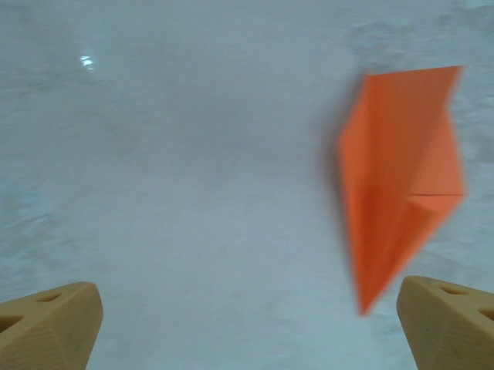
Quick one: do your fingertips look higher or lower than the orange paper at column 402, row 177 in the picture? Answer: Lower.
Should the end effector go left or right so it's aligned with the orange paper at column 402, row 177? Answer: Right.
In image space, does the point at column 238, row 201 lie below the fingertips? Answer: No.
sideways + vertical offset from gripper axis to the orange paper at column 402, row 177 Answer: Right by 119mm / down by 25mm.
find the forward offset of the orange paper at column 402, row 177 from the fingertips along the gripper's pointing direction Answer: 139mm.
